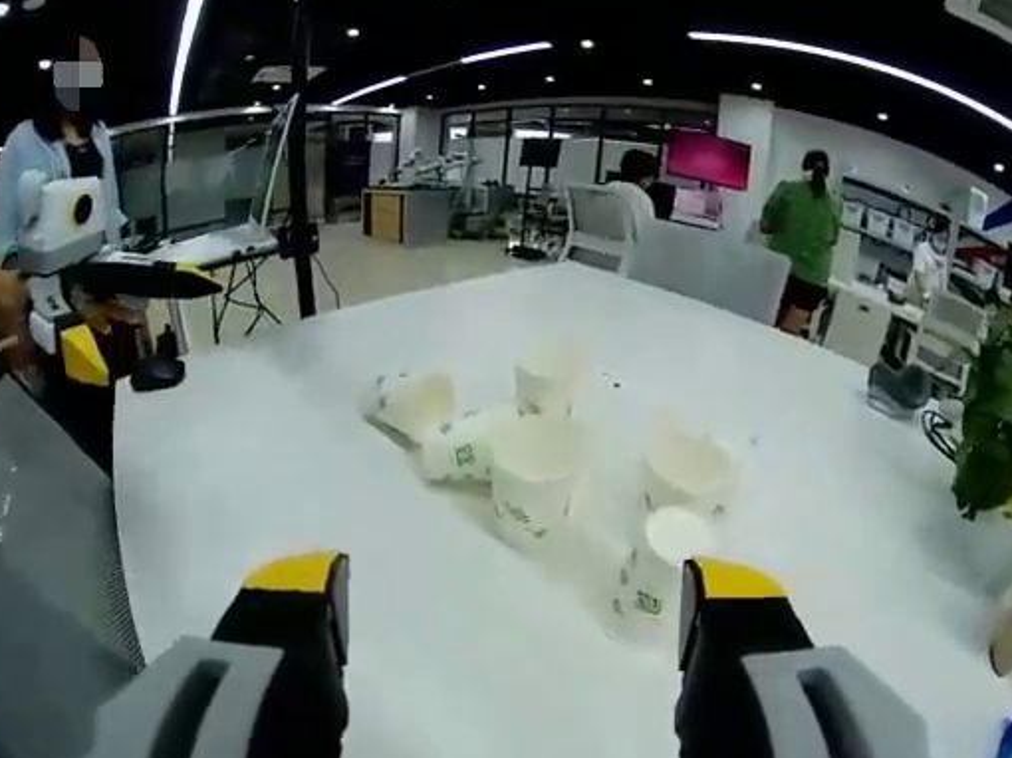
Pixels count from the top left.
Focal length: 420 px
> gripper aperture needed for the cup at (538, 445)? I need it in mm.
57
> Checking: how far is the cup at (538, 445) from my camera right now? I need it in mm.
296
